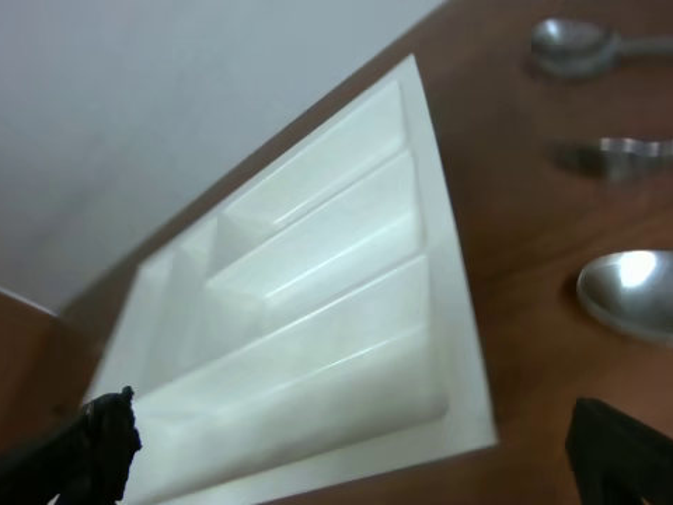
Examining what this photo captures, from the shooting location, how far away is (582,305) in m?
0.23

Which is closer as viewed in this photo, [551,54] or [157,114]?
[551,54]

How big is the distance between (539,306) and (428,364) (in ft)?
0.24

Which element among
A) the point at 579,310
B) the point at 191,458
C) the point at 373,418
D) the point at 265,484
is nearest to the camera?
the point at 579,310

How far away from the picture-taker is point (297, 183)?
49.6cm

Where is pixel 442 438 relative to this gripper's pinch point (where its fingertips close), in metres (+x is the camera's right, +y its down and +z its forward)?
(0.043, 0.044, 0.096)

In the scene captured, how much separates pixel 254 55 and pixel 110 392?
44.0cm

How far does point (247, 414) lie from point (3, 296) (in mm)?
886

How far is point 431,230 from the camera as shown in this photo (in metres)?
0.26

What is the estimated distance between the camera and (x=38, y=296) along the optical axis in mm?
1004

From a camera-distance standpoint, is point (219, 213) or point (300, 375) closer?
point (300, 375)

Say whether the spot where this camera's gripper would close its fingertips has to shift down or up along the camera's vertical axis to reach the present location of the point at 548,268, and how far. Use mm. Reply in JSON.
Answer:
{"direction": "up", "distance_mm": 25}

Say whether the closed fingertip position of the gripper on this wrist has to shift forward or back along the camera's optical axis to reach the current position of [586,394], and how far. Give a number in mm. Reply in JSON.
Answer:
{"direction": "forward", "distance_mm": 111}

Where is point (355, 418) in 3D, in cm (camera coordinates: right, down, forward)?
(1.3, 10.6, 29.2)

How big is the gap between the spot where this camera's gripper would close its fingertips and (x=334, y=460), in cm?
15.2

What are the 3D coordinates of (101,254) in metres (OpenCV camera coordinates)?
(-0.456, 0.004, 0.894)

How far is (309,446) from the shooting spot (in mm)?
306

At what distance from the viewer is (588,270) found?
0.720 feet

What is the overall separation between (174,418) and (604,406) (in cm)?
41.8

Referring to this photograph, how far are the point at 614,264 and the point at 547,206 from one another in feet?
0.24

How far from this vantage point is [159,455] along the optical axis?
41.4cm

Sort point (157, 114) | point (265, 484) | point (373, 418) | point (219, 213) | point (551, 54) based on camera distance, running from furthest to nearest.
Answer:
1. point (157, 114)
2. point (219, 213)
3. point (551, 54)
4. point (373, 418)
5. point (265, 484)

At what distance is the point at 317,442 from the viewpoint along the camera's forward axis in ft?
0.99

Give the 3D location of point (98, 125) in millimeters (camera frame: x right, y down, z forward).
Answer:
(-352, -189, 680)

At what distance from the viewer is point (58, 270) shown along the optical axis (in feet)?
3.06

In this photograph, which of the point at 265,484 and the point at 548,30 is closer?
the point at 265,484

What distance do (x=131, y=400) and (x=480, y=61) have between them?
0.45 m
